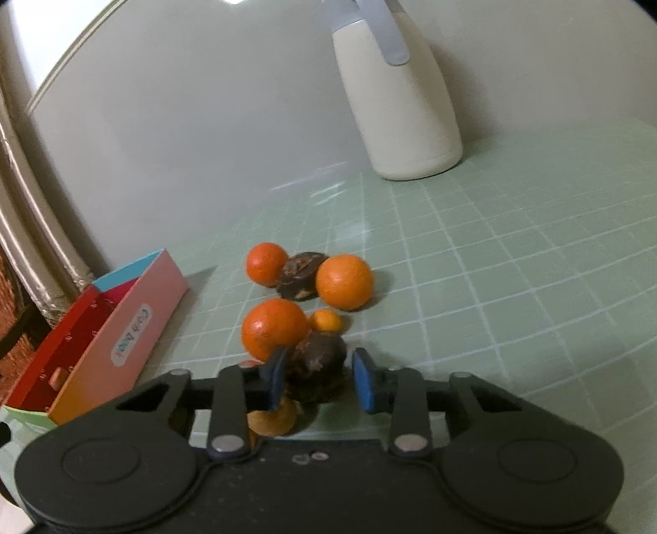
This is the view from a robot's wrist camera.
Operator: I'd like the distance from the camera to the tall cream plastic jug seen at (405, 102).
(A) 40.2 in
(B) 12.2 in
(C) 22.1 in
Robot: (B) 12.2 in
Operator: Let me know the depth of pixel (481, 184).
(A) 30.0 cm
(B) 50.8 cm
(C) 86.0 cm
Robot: (A) 30.0 cm
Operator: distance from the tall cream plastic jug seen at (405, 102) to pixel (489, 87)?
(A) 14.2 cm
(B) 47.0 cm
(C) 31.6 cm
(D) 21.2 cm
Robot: (D) 21.2 cm
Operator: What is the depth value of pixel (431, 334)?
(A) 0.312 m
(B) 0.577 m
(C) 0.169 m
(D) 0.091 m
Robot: (C) 0.169 m
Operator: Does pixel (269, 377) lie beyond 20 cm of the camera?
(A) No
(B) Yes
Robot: (A) No
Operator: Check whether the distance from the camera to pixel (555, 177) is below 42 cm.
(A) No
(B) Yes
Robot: (B) Yes
